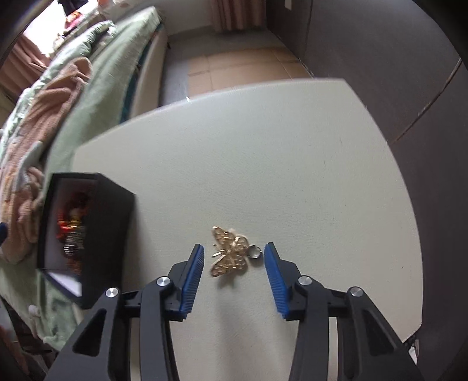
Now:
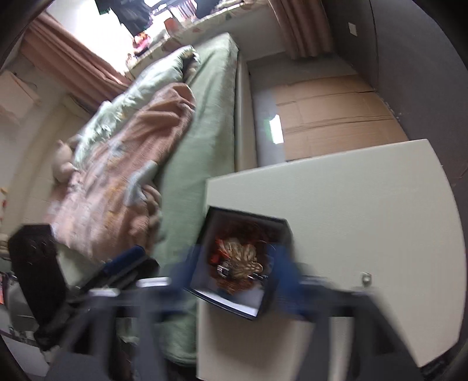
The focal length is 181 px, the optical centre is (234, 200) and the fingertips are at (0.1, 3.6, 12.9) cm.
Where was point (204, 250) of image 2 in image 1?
[54, 226]
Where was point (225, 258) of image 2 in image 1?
[67, 233]
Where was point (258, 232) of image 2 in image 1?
[92, 197]
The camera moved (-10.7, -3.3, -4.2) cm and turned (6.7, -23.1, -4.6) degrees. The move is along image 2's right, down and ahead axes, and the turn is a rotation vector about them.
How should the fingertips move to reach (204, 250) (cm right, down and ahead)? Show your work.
In image 1: (54, 226)
Lens distortion: too large to triangulate
Depth by eye ~ 23.6 cm
Right of the camera ~ -4.0 cm
Down from the camera ~ 6.8 cm
From the fingertips = (right, down, depth) - fingertips = (-4.0, 6.8, 23.6) - (0.1, 3.6, 12.9) = (-4.1, 3.2, 10.7) cm
Would closing now pinch that exact spot? no
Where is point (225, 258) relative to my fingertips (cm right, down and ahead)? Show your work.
In image 1: (67, 233)
Lens distortion: too large to triangulate
Depth by eye ~ 22.7 cm
Right of the camera ~ -1.2 cm
Down from the camera ~ 7.6 cm
From the fingertips = (right, down, depth) - fingertips = (-1.2, 7.6, 22.7) - (0.1, 3.6, 12.9) = (-1.3, 4.0, 9.8) cm
Would closing now pinch that exact spot? no
